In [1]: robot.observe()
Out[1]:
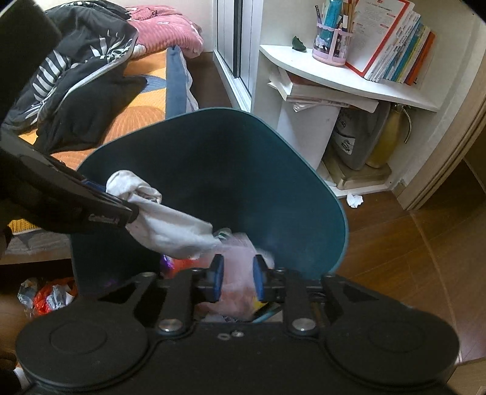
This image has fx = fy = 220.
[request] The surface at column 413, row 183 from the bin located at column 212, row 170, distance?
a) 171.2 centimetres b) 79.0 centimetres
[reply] b)
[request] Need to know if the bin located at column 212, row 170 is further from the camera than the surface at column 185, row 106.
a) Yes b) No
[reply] b)
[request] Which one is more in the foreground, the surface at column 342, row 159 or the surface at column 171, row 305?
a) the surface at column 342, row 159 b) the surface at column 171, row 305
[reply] b)
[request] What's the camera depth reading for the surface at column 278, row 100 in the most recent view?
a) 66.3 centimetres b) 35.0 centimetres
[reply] a)
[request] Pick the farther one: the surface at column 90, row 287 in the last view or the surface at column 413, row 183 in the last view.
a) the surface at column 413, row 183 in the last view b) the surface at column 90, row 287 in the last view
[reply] a)
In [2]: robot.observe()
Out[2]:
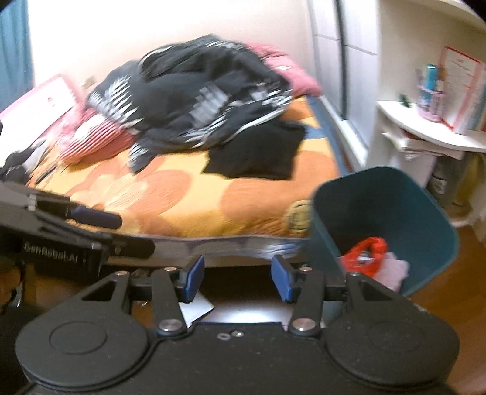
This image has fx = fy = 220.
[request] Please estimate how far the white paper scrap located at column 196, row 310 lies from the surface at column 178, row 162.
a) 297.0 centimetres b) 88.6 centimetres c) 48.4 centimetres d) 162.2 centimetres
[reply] c)
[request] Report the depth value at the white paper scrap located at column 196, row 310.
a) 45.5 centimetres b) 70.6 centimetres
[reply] b)
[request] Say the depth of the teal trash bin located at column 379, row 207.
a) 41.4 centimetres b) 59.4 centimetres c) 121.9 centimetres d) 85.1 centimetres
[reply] a)
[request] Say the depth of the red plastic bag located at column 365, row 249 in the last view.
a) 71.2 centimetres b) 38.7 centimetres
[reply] b)
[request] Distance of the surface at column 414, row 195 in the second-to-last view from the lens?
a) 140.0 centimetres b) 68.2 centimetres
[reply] b)
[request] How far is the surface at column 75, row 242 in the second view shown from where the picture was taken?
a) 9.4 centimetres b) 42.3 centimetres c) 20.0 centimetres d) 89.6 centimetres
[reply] a)
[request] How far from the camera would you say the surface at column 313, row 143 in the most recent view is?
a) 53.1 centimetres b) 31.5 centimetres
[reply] a)
